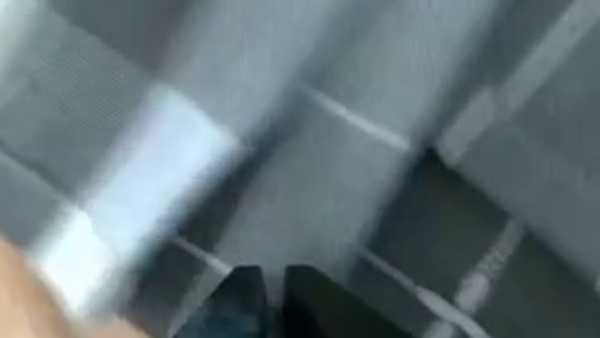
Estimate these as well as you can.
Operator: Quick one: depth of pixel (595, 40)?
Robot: In camera coordinates, pixel (595, 40) has a depth of 107 mm.
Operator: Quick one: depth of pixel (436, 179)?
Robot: In camera coordinates, pixel (436, 179) has a depth of 115 mm.
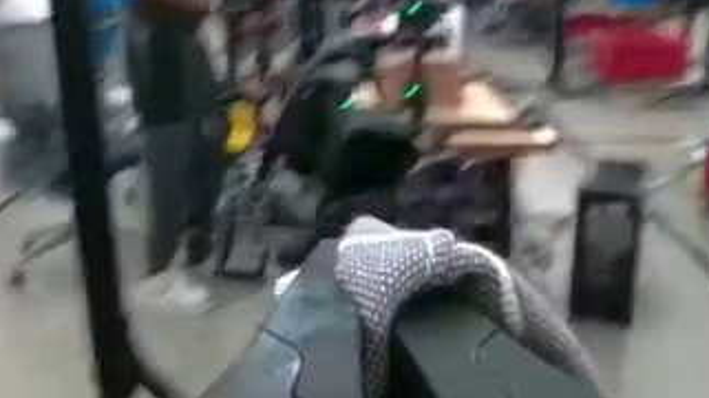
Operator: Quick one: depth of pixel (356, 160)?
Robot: In camera coordinates, pixel (356, 160) has a depth of 458 mm.
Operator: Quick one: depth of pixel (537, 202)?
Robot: In camera coordinates, pixel (537, 202) has a depth of 3909 mm.
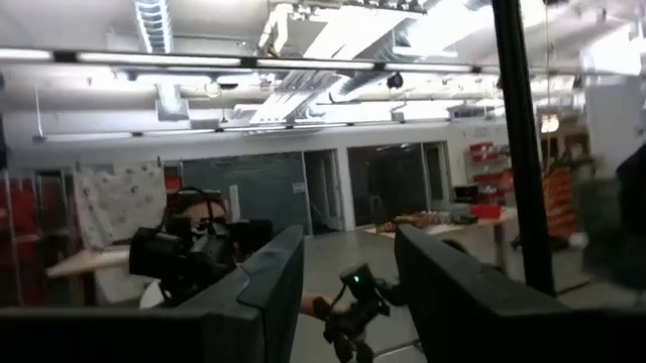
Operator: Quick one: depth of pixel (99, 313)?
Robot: In camera coordinates, pixel (99, 313) has a depth of 33 mm.
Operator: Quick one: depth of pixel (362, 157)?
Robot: In camera coordinates, pixel (362, 157) has a depth of 5596 mm.
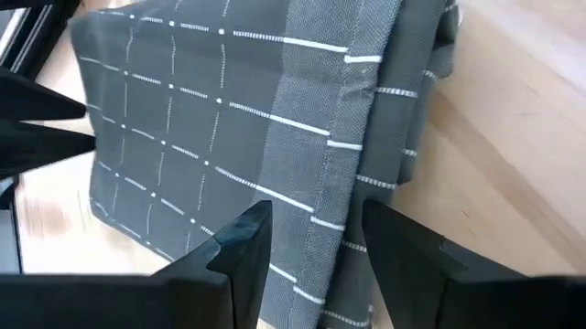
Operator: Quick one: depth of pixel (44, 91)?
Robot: In camera coordinates, pixel (44, 91) has a depth of 223 mm.
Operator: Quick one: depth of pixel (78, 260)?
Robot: In camera coordinates, pixel (78, 260) has a depth of 266 mm.
